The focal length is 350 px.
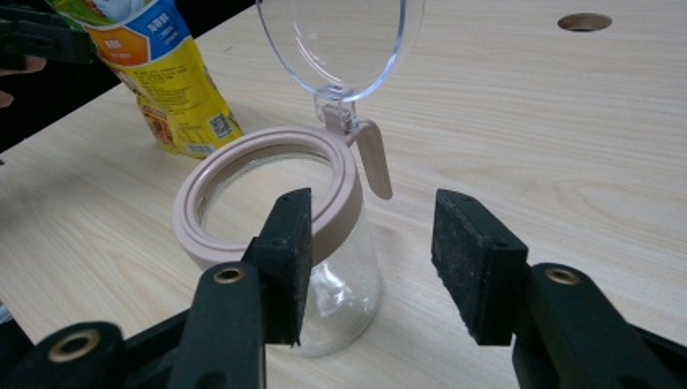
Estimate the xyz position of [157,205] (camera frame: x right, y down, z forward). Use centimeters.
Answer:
(-15.9, 1.0, 30.2)

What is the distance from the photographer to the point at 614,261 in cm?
19.2

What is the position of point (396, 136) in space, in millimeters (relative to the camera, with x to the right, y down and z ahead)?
(46, -49, 305)

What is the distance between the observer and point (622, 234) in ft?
0.665

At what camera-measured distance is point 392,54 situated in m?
0.127

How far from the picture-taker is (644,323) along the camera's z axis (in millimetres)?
169

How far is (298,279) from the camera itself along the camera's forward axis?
0.254 ft

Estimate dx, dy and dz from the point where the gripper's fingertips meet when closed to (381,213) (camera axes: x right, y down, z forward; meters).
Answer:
(0.018, 0.007, 0.136)

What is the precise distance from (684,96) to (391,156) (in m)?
0.230

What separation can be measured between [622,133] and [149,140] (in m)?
0.435

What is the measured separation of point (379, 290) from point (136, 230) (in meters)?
0.208

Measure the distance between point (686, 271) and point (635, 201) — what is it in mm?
49

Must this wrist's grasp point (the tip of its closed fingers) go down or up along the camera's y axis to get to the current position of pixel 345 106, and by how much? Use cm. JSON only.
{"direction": "up", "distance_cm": 4.6}

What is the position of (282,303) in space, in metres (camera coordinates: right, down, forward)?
(-0.013, 0.023, 0.074)

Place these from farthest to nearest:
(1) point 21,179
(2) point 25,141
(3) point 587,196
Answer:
(2) point 25,141
(1) point 21,179
(3) point 587,196

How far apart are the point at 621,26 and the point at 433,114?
23.2 cm

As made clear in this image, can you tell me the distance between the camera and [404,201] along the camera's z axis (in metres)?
0.252

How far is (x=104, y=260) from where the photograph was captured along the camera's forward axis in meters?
0.269

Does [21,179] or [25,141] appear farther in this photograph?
[25,141]

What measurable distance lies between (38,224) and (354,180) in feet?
1.095

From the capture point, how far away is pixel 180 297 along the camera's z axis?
0.232 m

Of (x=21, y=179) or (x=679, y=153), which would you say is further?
(x=21, y=179)

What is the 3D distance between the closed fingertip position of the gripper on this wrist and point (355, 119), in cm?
6.9

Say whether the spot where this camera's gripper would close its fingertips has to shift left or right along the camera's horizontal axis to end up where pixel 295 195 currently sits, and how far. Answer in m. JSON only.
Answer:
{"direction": "left", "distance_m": 0.023}

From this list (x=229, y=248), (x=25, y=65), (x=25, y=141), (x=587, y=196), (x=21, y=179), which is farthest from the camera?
(x=25, y=141)

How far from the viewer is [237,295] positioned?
0.208 ft

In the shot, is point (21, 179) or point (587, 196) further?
point (21, 179)
